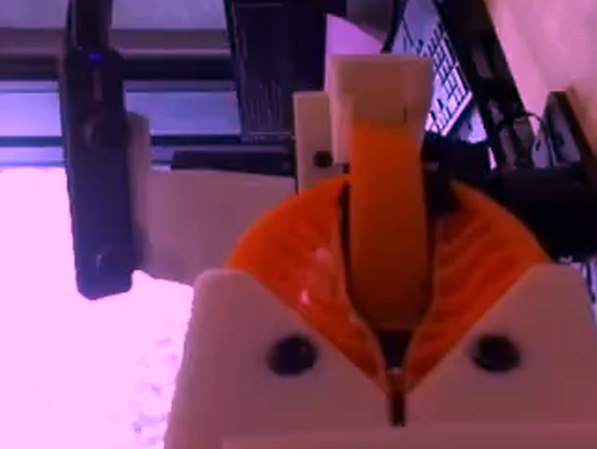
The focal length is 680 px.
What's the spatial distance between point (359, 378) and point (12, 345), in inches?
138.4 in
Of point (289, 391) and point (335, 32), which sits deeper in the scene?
point (335, 32)
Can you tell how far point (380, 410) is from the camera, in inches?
4.9 in
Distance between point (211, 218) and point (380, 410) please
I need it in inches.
9.0 in
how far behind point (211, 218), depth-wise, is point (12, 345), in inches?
118.5 in
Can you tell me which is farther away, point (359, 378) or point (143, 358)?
point (143, 358)
